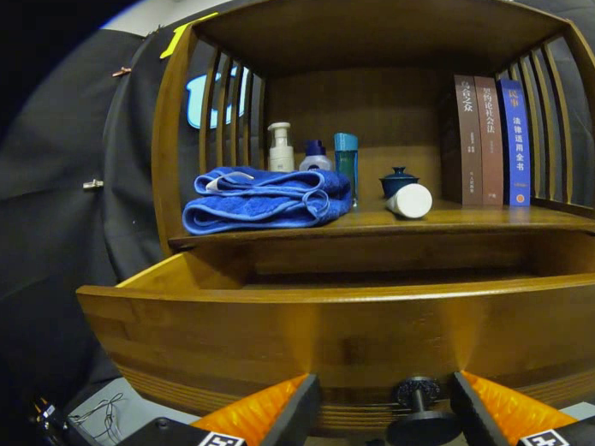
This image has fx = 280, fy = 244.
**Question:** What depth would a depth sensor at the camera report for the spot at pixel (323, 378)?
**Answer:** 13.2cm.

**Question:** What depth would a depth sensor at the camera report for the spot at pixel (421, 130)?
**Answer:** 53.4cm.

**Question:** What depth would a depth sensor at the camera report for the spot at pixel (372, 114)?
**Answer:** 55.7cm.

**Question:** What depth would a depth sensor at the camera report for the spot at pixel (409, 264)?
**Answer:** 36.2cm.

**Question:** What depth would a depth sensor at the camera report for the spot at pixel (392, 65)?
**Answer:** 52.3cm.

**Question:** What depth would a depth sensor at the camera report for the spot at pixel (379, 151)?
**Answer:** 56.7cm.

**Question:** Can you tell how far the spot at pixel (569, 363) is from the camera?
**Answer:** 8.7cm.

